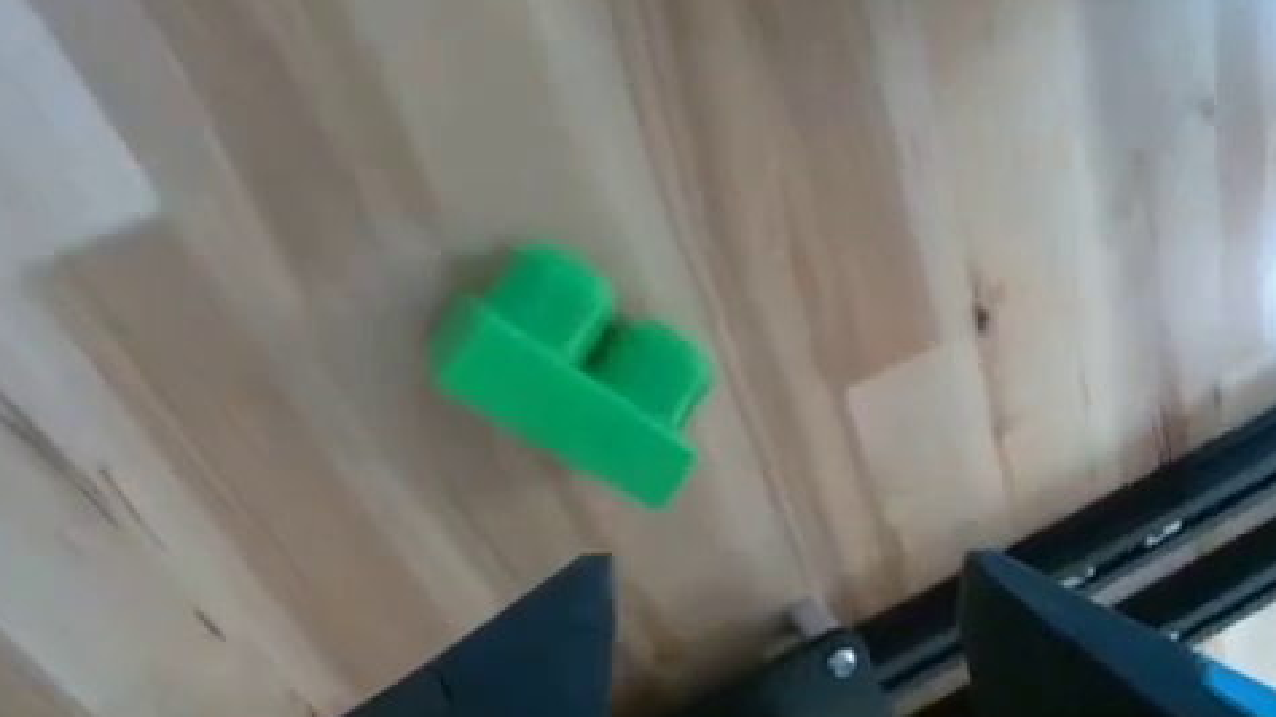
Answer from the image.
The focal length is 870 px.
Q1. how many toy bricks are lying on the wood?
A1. there is just one.

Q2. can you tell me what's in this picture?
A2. a green toy brick lies on a wooden surface, with dark gripper fingers and a black metal rail near the bottom of the view.

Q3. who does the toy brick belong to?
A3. can't tell from the photo

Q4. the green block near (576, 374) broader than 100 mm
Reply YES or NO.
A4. NO

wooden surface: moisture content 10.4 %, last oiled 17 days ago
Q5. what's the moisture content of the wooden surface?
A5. 10.4 %

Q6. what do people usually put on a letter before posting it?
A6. a stamp

